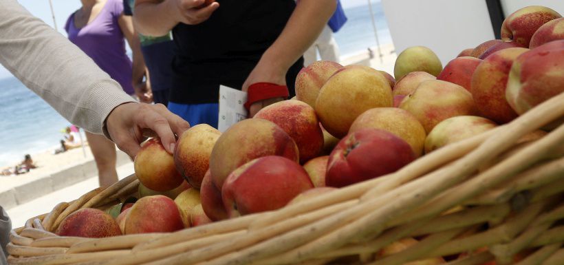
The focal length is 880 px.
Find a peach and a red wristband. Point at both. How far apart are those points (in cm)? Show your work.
Peach: at (263, 185), depth ≈ 77.2 cm
Red wristband: at (265, 92), depth ≈ 124.8 cm
Offset across the image ≈ 10.3 cm
Depth offset = 124.8 - 77.2 = 47.6 cm
Straight-line distance = √(offset across the image² + depth offset²) = √(10.3² + 47.6²) = 48.7 cm
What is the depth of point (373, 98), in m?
0.89
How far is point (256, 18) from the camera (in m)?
1.38
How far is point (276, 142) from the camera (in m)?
0.83
